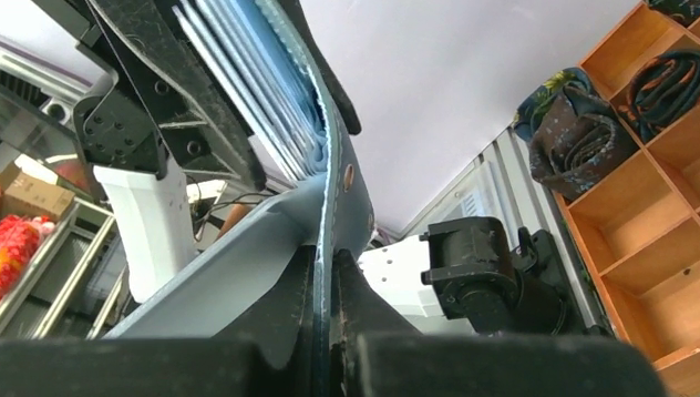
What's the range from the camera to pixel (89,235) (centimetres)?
408.5 centimetres
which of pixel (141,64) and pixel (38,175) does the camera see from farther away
pixel (38,175)
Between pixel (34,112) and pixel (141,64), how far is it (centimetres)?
45.3 centimetres
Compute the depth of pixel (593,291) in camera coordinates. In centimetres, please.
46.1 centimetres
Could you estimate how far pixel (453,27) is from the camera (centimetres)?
60.8 centimetres
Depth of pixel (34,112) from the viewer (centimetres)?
54.4 centimetres
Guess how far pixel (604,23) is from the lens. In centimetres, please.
59.8 centimetres
